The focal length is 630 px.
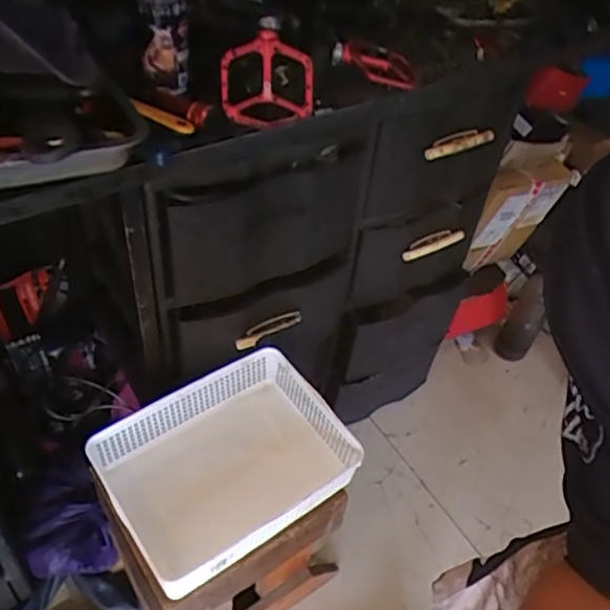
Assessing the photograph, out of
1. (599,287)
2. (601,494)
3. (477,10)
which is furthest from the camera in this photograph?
(477,10)

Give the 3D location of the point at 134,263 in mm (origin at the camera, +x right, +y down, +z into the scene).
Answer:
(-216, -53, 791)

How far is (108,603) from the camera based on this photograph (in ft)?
3.762

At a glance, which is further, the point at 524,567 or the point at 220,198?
the point at 220,198

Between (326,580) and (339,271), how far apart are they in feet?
2.092

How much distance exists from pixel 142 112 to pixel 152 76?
0.060 meters

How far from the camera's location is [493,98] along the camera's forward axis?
3.252 feet

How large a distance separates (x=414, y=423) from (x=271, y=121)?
953mm

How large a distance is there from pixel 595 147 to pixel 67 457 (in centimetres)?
143.0

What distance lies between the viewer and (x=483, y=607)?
27.50 inches

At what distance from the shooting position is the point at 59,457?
4.102 ft

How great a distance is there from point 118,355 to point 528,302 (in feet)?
3.169

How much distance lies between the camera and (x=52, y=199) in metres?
0.636

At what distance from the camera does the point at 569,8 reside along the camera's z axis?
3.624 ft

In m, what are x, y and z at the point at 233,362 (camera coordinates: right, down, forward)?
(-0.110, 0.089, 0.971)

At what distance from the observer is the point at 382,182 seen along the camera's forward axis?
38.82 inches

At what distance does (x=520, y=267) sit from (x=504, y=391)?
12.67 inches

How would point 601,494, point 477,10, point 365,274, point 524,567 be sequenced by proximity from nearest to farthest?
point 601,494, point 524,567, point 365,274, point 477,10

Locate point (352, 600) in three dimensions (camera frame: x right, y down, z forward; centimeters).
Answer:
(9.2, 57.9, 123.2)

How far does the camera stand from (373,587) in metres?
1.254

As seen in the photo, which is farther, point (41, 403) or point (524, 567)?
point (41, 403)

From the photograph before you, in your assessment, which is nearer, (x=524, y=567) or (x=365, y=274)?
(x=524, y=567)

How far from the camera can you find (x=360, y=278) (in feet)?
3.662
